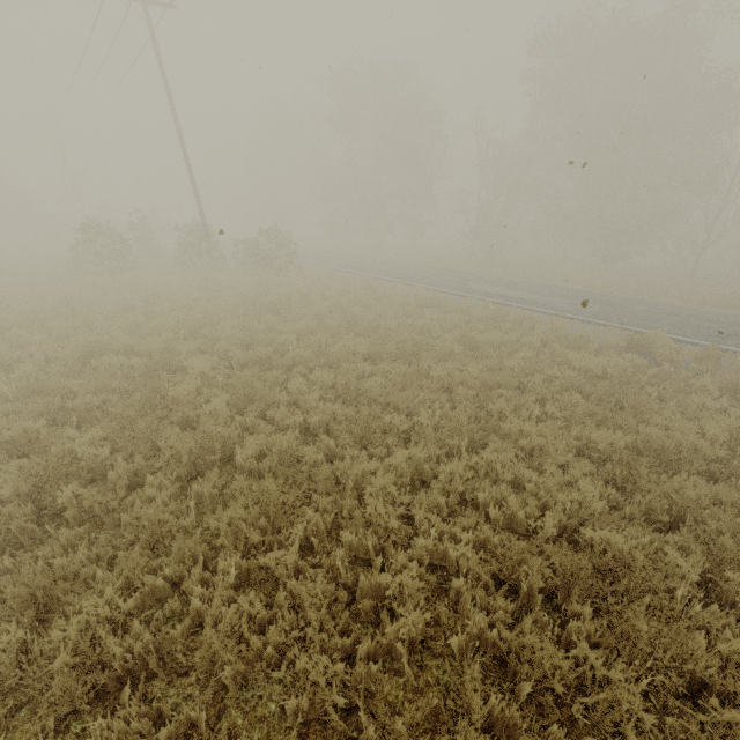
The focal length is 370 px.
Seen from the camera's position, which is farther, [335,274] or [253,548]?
[335,274]

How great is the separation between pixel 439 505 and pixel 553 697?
228 centimetres

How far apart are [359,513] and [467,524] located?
4.65 feet

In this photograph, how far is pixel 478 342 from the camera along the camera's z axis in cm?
1117

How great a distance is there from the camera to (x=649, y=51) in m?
24.7

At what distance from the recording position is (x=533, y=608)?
3.70 m

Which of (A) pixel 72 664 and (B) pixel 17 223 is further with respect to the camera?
(B) pixel 17 223

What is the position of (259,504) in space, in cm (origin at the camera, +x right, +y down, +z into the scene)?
(-132, 161, 443)

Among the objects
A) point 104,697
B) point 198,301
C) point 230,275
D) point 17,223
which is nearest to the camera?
point 104,697

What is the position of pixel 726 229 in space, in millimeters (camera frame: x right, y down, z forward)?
(22384, -8816, 23219)

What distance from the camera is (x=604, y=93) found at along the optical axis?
25094 mm

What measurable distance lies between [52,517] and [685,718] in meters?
6.93

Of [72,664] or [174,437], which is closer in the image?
[72,664]

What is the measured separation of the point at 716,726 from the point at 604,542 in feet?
5.08

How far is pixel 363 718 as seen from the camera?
278 centimetres

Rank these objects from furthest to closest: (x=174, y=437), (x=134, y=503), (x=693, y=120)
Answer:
(x=693, y=120)
(x=174, y=437)
(x=134, y=503)

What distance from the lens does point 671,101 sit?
2458cm

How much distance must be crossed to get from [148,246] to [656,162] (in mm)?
34992

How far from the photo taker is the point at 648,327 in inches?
526

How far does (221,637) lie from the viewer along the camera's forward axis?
10.9 ft

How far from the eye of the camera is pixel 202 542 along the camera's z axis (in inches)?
177

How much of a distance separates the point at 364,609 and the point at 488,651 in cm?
122

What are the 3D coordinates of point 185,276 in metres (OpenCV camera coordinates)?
(-9.79, -4.94, 19.64)
